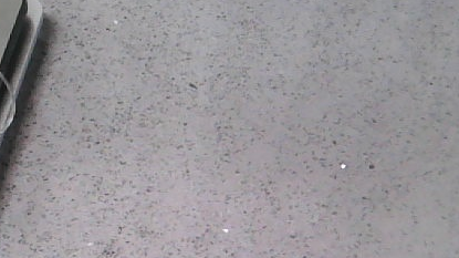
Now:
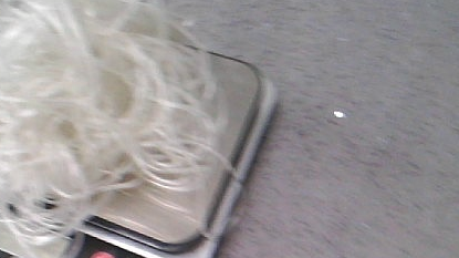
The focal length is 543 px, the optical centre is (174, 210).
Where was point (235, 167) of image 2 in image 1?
[5, 75]
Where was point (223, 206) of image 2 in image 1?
[3, 113]
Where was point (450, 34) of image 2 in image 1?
out of view
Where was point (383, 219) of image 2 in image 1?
[163, 102]
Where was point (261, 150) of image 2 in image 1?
[43, 64]
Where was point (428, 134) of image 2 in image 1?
[196, 24]
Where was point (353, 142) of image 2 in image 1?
[129, 43]
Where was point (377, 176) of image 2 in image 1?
[154, 67]
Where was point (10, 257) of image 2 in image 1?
out of view
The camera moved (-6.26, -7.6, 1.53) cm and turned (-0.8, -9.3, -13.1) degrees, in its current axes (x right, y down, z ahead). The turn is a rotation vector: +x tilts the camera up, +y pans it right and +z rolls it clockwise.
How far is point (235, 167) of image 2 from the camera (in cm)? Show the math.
Match in image 1: (5, 75)
Lens distortion: small
Without the rotation = (5, 75) rotated by (0.8, 9.3, 13.1) degrees = (131, 47)
Shift in y = 47 − 167 = -120 px
Pixels from centre = 47 − 210 = -163 px
Depth = (focal length × move down − pixels from centre × move ahead) / shift = (543 × (-7.6) − (-163) × 1.53) / (-120) = (-4126.8 − (-249.39)) / (-120) = -3877.41 / (-120) = 32.3 cm
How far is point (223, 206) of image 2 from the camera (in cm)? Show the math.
Match in image 1: (3, 113)
Lens distortion: small
Without the rotation = (3, 113) rotated by (0.8, 9.3, 13.1) degrees = (121, 83)
Shift in y = 83 − 206 = -123 px
Pixels from centre = 83 − 210 = -127 px
Depth = (focal length × move down − pixels from centre × move ahead) / shift = (543 × (-7.6) − (-127) × 1.53) / (-123) = (-4126.8 − (-194.31)) / (-123) = -3932.49 / (-123) = 32.0 cm
